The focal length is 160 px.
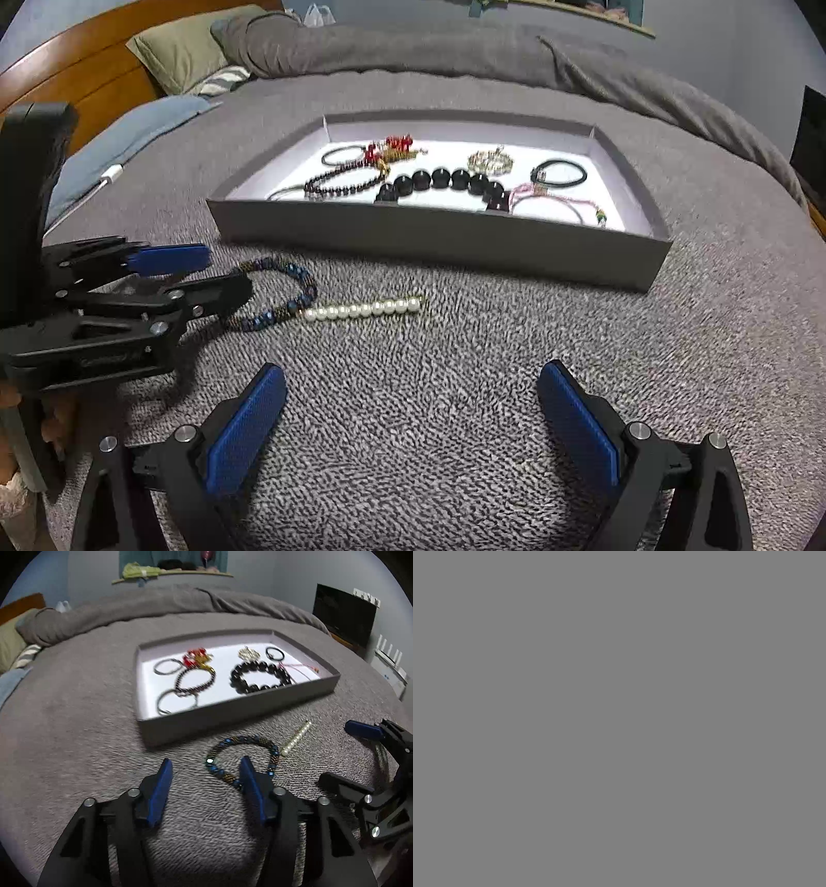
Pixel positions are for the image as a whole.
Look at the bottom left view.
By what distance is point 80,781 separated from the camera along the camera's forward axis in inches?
4.09

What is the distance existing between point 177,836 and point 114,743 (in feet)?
0.345

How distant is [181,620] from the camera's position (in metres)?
0.457

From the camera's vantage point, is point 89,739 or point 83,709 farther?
point 83,709

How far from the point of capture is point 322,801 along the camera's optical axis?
0.197ft

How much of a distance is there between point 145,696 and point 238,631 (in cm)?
22.6

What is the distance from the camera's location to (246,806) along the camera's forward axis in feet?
0.329

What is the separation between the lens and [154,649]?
0.244 metres

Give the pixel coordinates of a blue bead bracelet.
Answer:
[242, 757]

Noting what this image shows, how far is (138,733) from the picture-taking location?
149 millimetres

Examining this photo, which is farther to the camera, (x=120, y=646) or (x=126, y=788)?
(x=120, y=646)

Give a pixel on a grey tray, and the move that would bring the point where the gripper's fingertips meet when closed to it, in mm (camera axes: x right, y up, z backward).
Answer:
[232,712], offset (23, 43, -9)

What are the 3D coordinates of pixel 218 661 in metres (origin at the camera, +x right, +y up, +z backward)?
(0.019, 0.099, -0.246)

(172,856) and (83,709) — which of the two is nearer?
(172,856)

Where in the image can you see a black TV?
[345, 614]

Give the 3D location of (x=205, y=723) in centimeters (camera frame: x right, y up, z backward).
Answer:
(-0.1, -0.1, -13.7)

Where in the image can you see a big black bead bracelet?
(259, 676)

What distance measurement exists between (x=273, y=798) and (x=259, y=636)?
0.329 meters

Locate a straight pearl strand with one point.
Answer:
(296, 737)

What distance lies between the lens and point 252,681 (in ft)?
0.686

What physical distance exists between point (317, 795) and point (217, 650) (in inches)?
10.66

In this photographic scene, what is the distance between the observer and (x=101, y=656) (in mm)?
278
